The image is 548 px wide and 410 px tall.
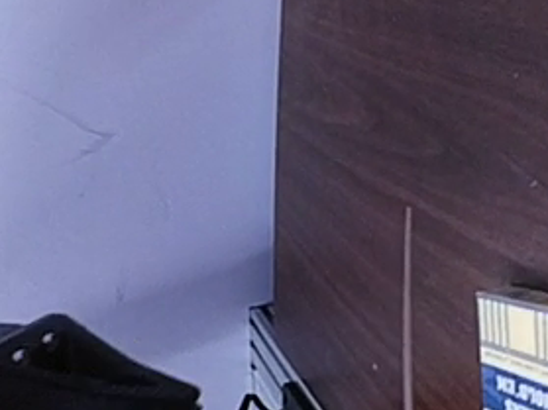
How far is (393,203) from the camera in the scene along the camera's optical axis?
0.404m

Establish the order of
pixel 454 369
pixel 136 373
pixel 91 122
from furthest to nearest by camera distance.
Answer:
pixel 91 122 > pixel 454 369 > pixel 136 373

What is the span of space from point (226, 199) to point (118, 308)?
0.524 ft

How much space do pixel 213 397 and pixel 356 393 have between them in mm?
309

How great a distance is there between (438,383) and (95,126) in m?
0.386

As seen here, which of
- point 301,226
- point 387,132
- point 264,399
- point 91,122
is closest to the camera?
point 387,132

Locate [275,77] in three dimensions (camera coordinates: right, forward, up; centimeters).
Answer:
(0.0, 62.9, 12.1)

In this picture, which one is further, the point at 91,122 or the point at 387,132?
the point at 91,122

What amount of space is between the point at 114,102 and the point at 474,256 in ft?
1.253

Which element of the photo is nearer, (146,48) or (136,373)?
(136,373)

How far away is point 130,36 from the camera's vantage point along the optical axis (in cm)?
57.5

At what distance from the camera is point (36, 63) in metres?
0.559

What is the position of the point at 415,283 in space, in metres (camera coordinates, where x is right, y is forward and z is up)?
(0.084, 0.388, -0.047)

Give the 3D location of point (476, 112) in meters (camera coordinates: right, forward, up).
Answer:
(0.098, 0.315, 0.046)

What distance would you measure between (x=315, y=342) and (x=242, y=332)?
18.9 cm

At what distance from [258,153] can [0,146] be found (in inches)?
9.73

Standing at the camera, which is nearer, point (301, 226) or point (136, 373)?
point (136, 373)

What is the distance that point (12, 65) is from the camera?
1.814 feet

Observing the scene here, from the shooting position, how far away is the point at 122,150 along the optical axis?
614 mm

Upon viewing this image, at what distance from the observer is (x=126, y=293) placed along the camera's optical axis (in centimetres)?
67.1

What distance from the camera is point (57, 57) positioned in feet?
1.846

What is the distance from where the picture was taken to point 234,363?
0.747m

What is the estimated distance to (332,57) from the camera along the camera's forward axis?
0.464 meters
